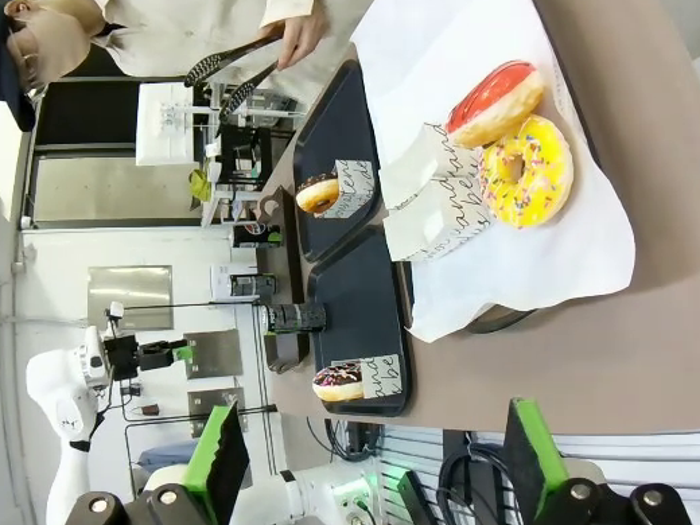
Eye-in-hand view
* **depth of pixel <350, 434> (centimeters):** 104.2
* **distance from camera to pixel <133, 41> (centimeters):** 72.4
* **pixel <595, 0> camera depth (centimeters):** 31.8
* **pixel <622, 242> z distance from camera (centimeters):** 28.2
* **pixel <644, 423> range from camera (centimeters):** 29.6
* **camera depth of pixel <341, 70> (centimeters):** 75.9
